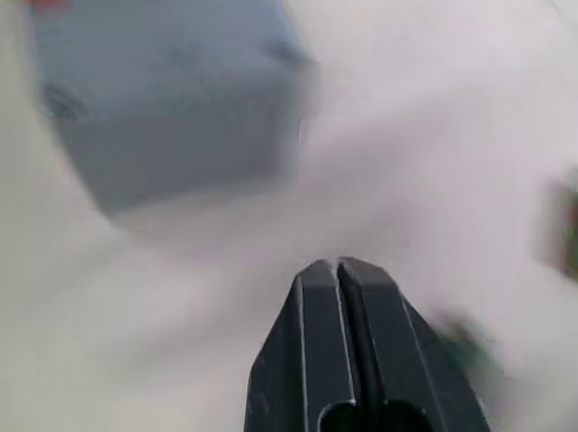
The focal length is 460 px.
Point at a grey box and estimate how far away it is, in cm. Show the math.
Position in the image: (171, 67)
Edges: (42, 95), (302, 53)
Size in the image = √((302 - 42)² + (95 - 53)²) = 263 px
Real size ≈ 7.1 cm
Depth = focal length × real size / size in the image = 460 × 7.1 / 263 = 12.4 cm
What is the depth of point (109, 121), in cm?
11.9
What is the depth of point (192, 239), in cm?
16.2
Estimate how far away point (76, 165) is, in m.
0.131
